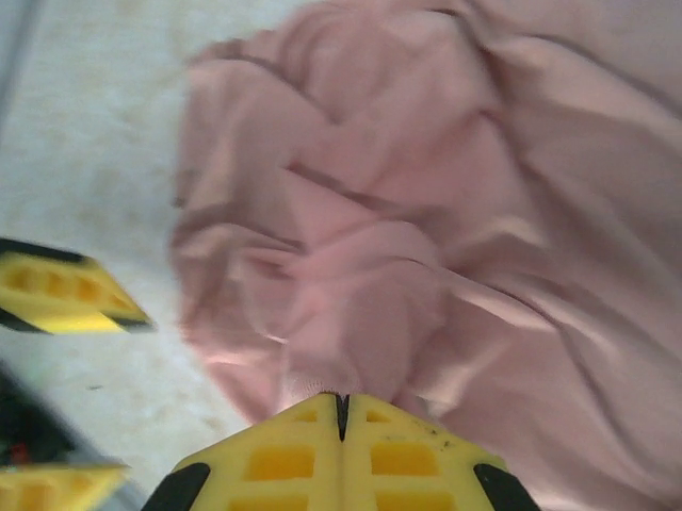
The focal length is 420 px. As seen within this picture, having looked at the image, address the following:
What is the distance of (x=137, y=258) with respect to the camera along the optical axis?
394 mm

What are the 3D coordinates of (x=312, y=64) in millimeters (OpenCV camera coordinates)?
(-20, -137, 293)

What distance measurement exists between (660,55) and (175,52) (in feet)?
1.312

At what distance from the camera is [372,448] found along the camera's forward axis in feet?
0.229

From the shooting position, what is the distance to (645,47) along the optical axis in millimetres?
203

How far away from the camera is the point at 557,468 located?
212 millimetres

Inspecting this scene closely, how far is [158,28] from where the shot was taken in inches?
17.11

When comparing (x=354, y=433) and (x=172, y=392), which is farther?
(x=172, y=392)

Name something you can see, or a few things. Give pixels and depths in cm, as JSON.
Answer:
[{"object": "t-shirt", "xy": [361, 309], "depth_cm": 22.5}]

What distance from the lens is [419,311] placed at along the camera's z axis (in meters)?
0.230

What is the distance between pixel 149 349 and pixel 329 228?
0.219m

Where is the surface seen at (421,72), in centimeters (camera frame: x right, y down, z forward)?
(4.4, -10.2, 22.7)

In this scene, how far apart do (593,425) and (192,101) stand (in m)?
0.361

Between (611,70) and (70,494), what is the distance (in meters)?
0.299

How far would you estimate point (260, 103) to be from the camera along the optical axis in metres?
0.289

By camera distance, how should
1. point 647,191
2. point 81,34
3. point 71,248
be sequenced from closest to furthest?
1. point 647,191
2. point 71,248
3. point 81,34

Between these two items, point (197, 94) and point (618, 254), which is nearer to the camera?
point (618, 254)

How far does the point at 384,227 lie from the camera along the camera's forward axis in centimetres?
23.9
